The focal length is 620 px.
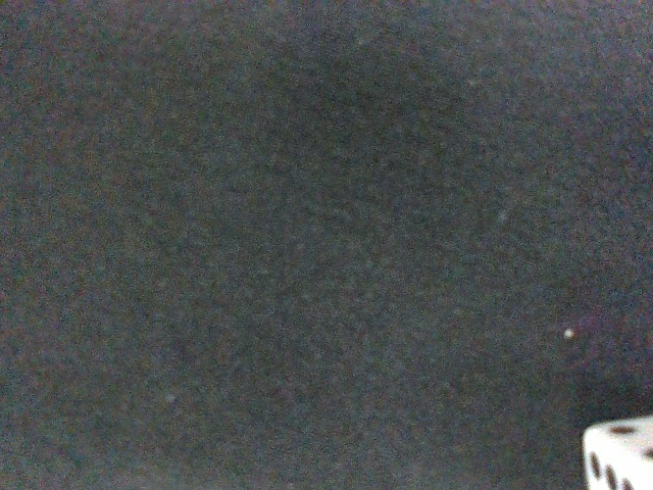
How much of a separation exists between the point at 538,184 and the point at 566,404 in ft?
0.089

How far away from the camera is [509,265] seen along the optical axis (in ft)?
0.250

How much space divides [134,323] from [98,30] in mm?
37

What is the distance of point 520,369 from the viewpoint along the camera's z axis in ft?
0.250

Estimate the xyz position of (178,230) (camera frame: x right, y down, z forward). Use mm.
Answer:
(-19, -2, 78)

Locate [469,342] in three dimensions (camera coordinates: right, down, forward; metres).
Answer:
(0.017, 0.012, 0.076)

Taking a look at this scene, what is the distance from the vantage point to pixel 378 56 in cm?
7.7

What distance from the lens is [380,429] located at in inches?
3.01

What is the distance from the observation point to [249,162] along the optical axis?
3.05 inches

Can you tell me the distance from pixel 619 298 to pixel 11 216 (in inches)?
2.98

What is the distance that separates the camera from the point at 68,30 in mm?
78

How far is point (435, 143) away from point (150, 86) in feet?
0.118

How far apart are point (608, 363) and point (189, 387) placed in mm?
51

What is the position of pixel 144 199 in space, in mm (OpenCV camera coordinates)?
(-23, -6, 78)

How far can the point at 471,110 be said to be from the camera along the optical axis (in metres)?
0.076

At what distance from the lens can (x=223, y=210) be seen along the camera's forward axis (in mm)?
78

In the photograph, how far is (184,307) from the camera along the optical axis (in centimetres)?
7.8
